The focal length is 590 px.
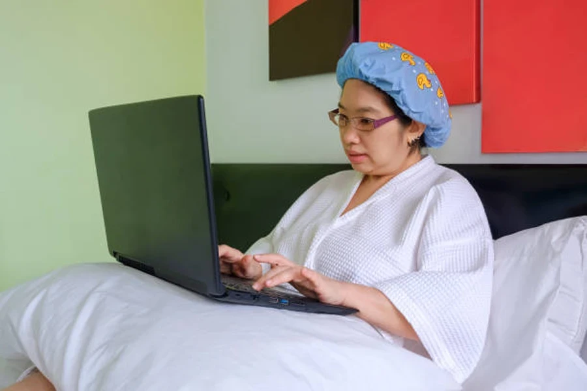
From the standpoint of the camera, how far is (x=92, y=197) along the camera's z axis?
2.16m

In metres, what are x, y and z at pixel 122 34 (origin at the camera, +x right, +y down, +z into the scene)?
(-0.63, -0.59, 2.17)

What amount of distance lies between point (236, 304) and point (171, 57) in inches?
65.6

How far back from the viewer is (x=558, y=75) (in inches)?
46.4

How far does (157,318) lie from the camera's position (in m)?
0.83

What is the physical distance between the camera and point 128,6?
85.9 inches

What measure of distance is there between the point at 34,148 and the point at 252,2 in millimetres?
921

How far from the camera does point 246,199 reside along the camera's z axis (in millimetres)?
1928

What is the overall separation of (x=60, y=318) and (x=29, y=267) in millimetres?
1193

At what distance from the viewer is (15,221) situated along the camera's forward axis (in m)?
1.97

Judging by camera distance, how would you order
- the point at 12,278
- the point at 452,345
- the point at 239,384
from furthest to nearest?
1. the point at 12,278
2. the point at 452,345
3. the point at 239,384

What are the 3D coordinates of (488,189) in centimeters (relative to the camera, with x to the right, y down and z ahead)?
(41, -1, 125)

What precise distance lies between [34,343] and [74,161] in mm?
1230

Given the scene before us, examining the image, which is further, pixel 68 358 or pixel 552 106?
pixel 552 106

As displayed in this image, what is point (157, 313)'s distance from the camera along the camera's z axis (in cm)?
85

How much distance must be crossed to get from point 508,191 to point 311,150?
805 millimetres

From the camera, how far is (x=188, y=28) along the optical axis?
7.81ft

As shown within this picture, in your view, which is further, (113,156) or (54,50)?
(54,50)

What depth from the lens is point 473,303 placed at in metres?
1.00

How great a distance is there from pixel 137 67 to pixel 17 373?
137 cm

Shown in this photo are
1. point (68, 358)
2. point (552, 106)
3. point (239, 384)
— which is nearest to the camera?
point (239, 384)

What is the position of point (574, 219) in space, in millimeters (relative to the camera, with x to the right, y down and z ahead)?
(495, 42, 1036)
